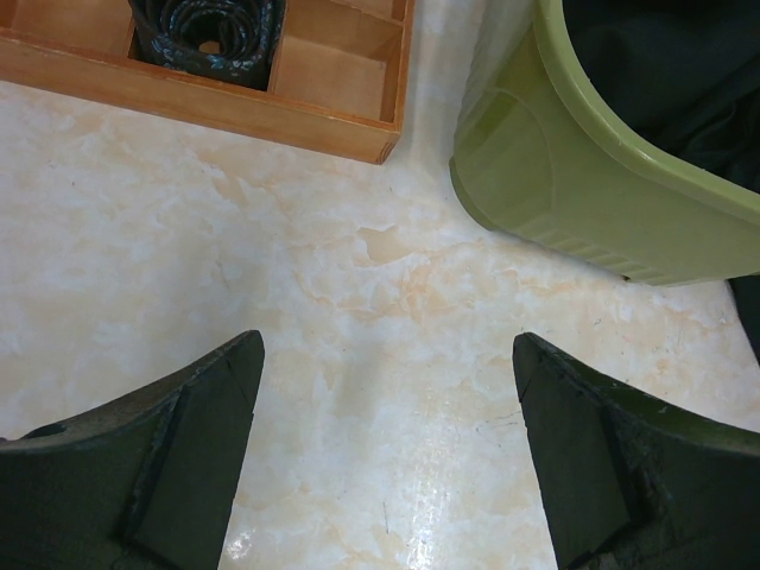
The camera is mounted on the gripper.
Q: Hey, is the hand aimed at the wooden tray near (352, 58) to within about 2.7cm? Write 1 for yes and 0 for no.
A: 0
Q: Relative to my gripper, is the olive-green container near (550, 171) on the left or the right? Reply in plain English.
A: I'd say right.
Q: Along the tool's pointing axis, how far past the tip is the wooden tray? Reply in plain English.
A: I'd say 28.7cm.
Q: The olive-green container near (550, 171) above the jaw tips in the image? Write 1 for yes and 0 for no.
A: 1.
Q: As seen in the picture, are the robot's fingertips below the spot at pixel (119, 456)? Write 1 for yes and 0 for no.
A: 0.
